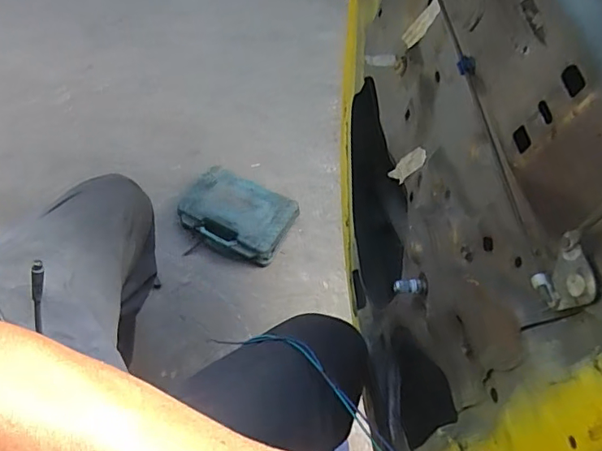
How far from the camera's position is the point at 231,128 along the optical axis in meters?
1.31

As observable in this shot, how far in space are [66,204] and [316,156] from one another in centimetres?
80.9

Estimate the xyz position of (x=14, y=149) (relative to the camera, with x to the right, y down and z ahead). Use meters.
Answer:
(-0.694, -0.184, 1.116)

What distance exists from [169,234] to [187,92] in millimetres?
485

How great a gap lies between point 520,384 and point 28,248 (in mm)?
439

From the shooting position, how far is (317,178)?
1241 millimetres

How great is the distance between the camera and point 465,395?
0.40 m

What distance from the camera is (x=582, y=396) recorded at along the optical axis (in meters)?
0.26

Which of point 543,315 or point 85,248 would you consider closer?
point 543,315

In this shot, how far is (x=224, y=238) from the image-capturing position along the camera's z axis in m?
1.06

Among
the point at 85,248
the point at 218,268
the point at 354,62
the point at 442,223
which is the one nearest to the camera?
the point at 442,223

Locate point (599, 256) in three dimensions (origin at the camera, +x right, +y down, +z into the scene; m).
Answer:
(0.143, 0.015, 0.262)

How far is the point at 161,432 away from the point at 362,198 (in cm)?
53.8

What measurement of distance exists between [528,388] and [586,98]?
0.16 metres

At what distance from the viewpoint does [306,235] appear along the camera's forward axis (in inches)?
45.28

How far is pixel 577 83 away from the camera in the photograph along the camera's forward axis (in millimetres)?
251

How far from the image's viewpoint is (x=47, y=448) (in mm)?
220

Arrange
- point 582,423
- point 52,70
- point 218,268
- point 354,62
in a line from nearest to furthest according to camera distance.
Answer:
point 582,423 → point 354,62 → point 218,268 → point 52,70

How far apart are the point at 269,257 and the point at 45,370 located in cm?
84.0

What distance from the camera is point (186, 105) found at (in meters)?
1.32

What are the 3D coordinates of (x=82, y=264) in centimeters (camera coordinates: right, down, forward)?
(-23.4, 4.2, 50.5)

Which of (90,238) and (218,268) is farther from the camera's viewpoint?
(218,268)

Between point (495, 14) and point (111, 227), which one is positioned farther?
point (111, 227)
